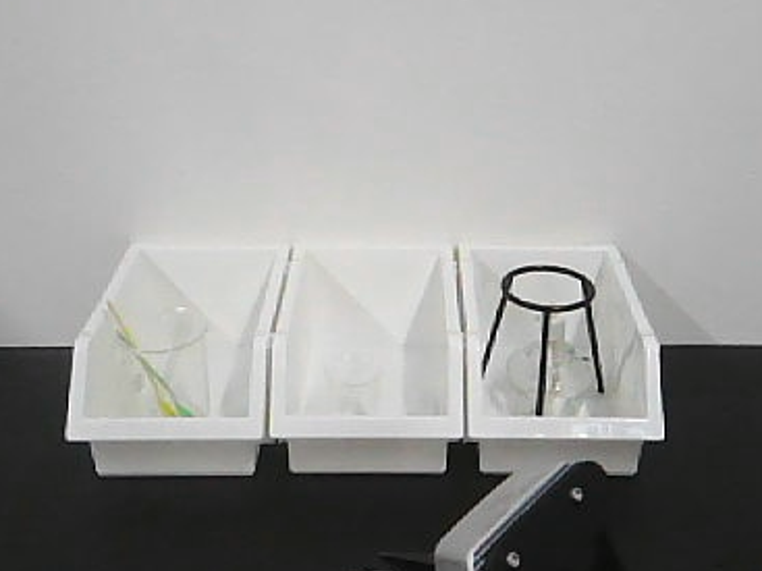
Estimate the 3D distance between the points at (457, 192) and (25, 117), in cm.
40.6
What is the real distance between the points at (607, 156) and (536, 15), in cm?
14.7
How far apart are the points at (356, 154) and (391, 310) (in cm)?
16.0
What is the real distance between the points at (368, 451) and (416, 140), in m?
0.295
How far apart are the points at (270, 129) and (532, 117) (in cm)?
24.0
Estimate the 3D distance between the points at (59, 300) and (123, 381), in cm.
17.4
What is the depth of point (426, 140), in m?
0.950
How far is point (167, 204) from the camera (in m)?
0.971
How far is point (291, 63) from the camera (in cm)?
92.0
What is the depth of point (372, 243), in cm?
98.8
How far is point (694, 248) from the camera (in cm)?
99.2
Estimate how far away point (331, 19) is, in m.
0.905
